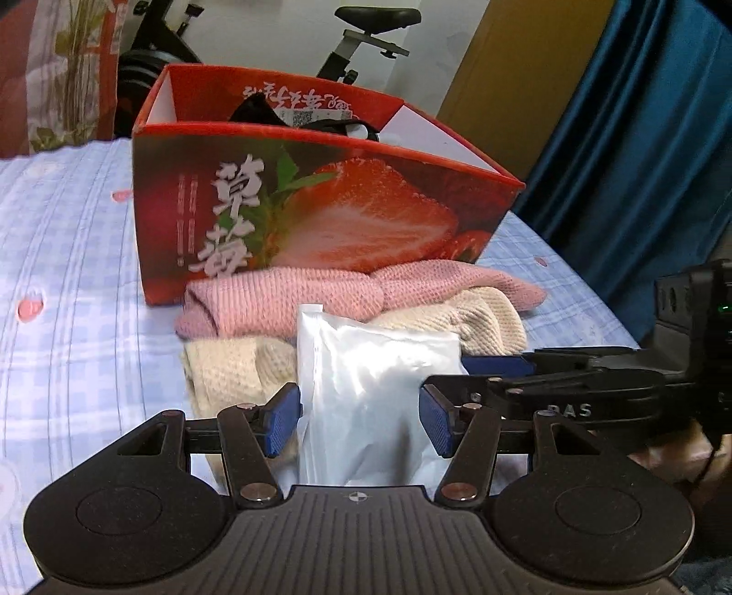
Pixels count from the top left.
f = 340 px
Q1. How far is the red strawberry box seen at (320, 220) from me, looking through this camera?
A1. about 8 inches

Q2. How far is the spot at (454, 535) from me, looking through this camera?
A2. about 2 inches

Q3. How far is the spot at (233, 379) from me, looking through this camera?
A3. about 6 inches

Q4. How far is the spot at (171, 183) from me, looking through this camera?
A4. about 6 inches

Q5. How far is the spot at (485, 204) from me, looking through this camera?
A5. about 10 inches

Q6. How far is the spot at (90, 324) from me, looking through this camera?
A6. about 7 inches

